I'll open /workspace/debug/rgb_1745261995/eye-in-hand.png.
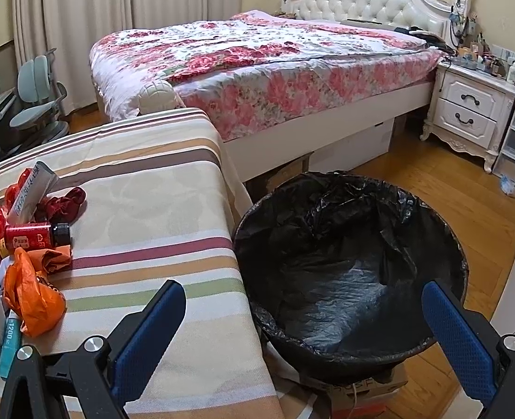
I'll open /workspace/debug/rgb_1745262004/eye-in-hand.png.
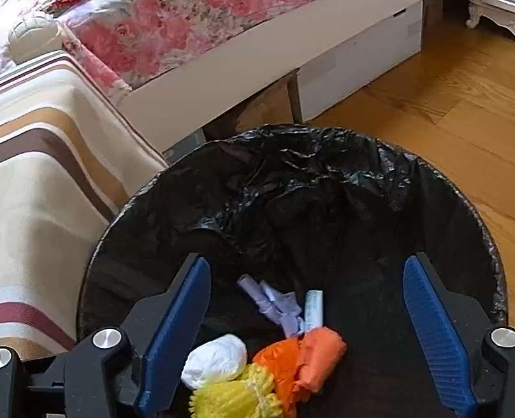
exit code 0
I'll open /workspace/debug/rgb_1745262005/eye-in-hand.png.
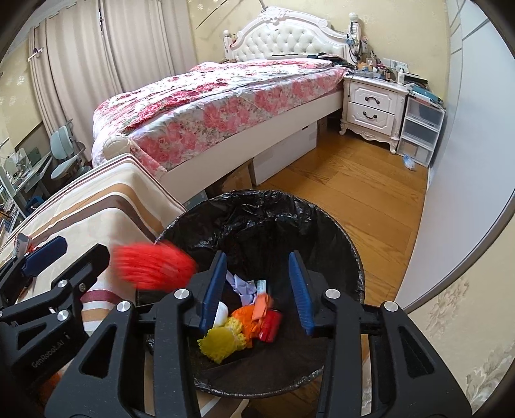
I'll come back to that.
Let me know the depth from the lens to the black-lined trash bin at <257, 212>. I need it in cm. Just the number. 29.1
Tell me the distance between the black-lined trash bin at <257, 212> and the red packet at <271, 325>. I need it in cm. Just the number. 16.8
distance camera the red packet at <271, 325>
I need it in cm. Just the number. 24.9
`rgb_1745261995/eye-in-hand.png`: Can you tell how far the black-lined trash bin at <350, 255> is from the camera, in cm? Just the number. 39.8
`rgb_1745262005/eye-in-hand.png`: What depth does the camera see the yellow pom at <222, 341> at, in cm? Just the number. 21.3
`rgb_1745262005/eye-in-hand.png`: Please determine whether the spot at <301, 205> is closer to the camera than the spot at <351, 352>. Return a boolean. false
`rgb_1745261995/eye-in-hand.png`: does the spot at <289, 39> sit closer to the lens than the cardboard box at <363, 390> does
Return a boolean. false
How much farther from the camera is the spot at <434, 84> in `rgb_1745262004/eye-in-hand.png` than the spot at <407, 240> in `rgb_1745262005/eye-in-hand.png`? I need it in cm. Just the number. 42.9
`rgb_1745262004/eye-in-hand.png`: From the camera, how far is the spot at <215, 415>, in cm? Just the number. 24.3
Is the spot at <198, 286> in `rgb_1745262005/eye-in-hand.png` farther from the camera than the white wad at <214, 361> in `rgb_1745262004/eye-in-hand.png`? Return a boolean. false
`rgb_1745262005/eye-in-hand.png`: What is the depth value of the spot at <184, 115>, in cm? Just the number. 61.1
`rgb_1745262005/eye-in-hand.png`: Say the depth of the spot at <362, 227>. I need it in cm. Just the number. 88.3
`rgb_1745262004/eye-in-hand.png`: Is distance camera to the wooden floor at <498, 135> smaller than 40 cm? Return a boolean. false
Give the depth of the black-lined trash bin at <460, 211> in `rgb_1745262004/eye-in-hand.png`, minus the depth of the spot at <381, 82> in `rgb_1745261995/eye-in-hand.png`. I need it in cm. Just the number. -87.2
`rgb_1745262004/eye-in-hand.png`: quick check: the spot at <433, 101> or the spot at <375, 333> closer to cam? spot at <375, 333>
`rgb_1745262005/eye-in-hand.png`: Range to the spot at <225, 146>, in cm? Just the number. 81.8
